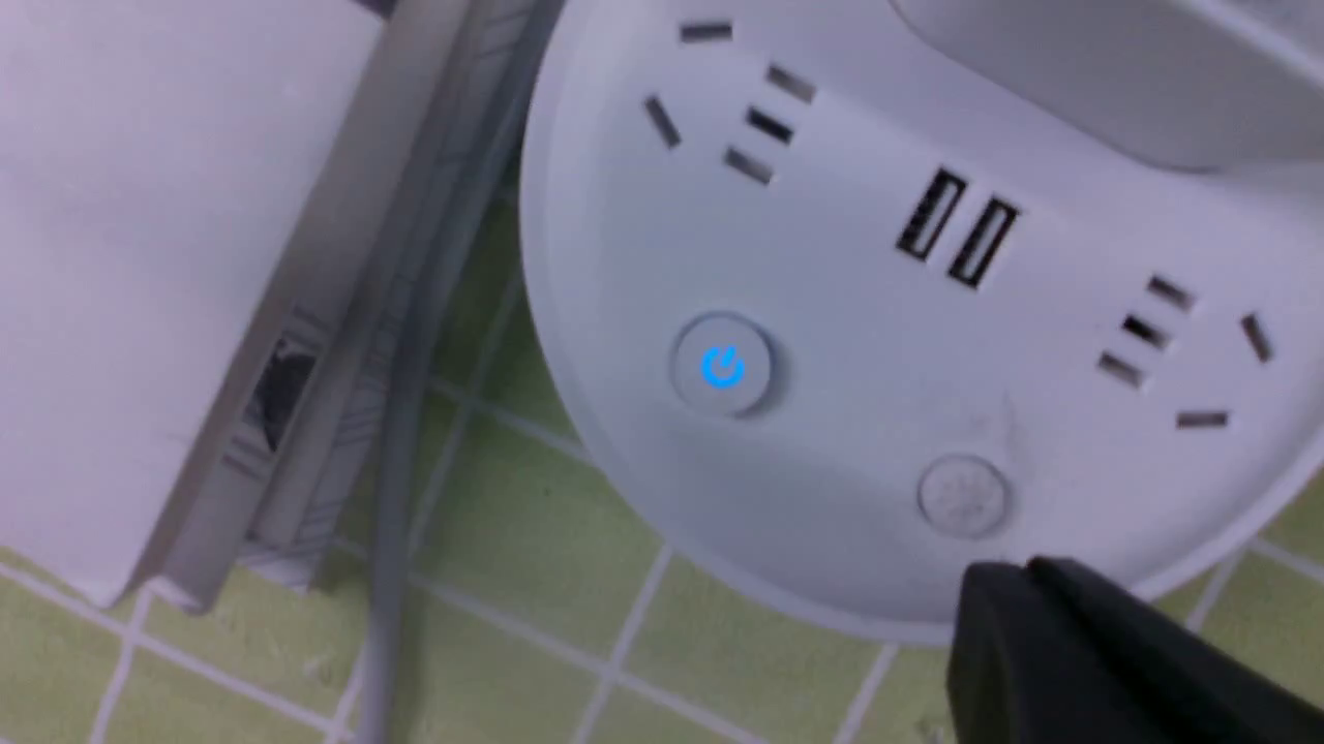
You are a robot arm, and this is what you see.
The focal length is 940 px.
**Question:** Any idea how wide the plain button at pixel <962, 497> is? (in cm)
**Answer:** 1.4 centimeters

**Question:** Tell me how far into the scene the power button at pixel <722, 366> sits, measured from the camera.
A. 7.5 centimeters
B. 14.3 centimeters
**Answer:** B.

